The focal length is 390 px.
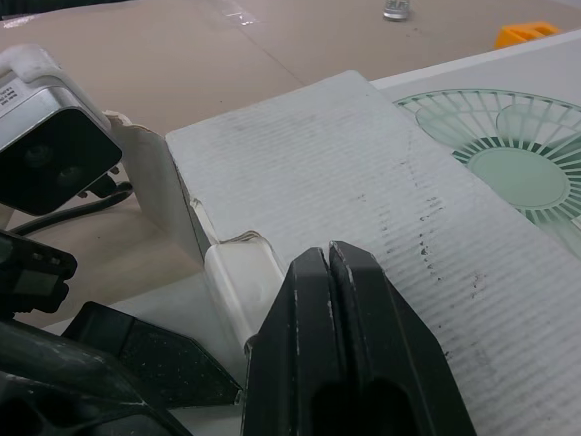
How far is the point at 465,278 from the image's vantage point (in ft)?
0.32

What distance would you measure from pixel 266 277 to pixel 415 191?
0.173ft

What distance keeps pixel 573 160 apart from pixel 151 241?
0.19 m

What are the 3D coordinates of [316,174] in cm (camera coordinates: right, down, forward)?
(0.8, -1.4, 12.4)

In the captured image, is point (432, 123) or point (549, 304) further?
point (432, 123)

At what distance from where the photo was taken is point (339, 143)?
0.443 ft

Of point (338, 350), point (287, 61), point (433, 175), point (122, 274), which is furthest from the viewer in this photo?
point (287, 61)

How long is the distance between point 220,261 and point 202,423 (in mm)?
75

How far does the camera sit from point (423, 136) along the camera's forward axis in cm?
13.8

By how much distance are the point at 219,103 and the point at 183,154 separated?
0.20 meters

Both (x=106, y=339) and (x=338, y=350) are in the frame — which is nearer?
(x=338, y=350)

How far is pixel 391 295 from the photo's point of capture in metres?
0.07

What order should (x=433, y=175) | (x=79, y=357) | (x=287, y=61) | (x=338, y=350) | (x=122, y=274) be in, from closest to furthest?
(x=338, y=350), (x=79, y=357), (x=433, y=175), (x=122, y=274), (x=287, y=61)

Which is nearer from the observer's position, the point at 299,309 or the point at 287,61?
the point at 299,309

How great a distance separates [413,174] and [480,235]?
29 millimetres

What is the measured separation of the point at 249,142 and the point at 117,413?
0.292 ft

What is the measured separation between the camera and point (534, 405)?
0.250 feet

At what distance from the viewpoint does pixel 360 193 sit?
0.388 feet

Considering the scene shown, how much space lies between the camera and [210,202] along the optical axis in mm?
117

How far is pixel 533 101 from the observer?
0.507 ft

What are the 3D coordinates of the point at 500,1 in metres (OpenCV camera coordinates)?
(0.263, -0.272, 0.490)

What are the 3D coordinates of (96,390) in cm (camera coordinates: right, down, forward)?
(-4.0, 3.6, 8.1)

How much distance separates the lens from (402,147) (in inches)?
5.26
